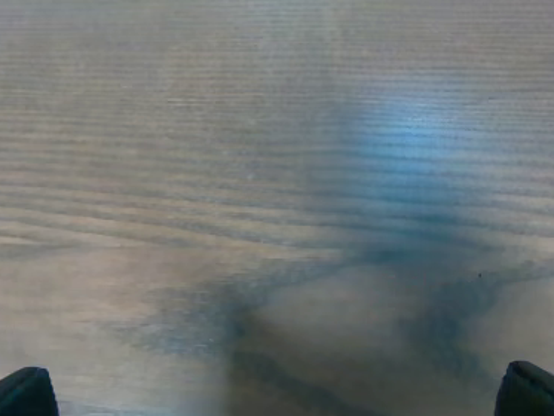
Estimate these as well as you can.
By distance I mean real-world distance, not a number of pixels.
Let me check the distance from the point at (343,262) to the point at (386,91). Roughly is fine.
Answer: 92 mm.
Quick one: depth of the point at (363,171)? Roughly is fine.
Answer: 221 mm.
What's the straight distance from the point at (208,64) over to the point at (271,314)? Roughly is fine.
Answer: 139 mm.
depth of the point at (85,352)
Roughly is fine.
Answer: 196 mm.
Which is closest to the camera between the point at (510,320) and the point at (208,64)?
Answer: The point at (510,320).
